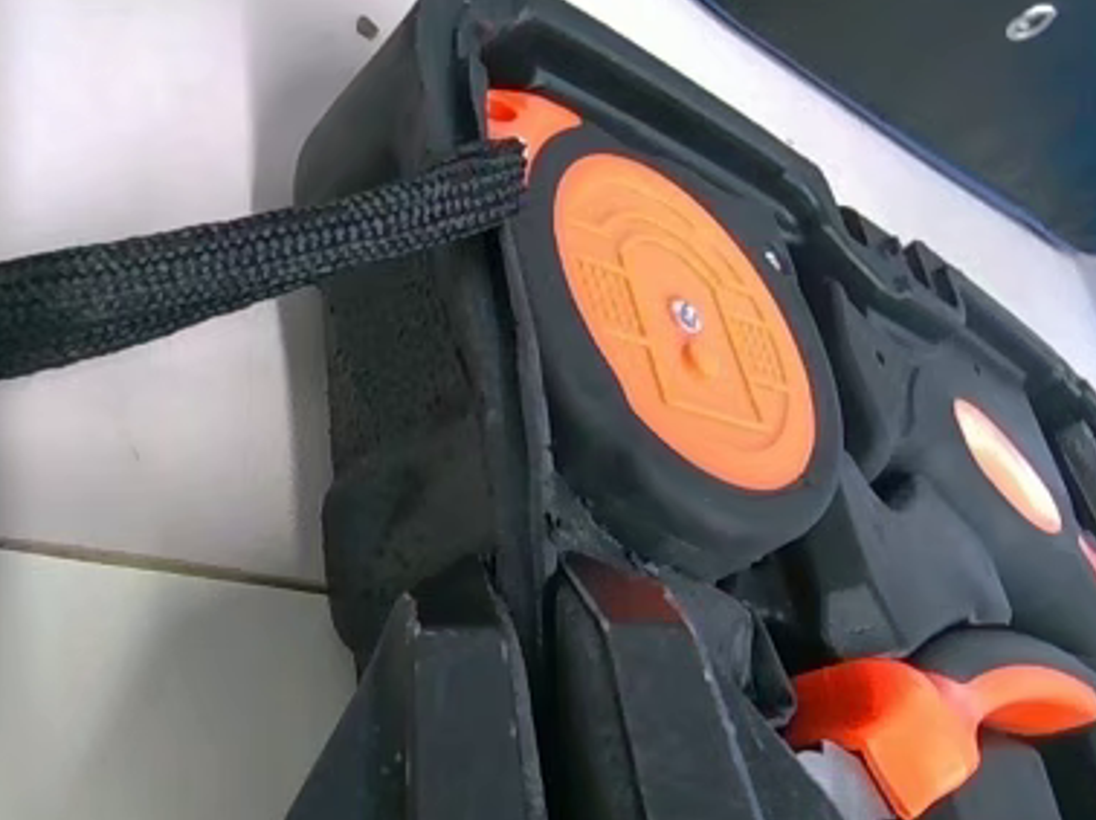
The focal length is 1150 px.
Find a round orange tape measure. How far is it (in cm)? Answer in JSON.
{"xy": [679, 311], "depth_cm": 13.4}
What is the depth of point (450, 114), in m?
0.12
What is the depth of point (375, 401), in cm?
11.4
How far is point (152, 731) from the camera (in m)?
0.10
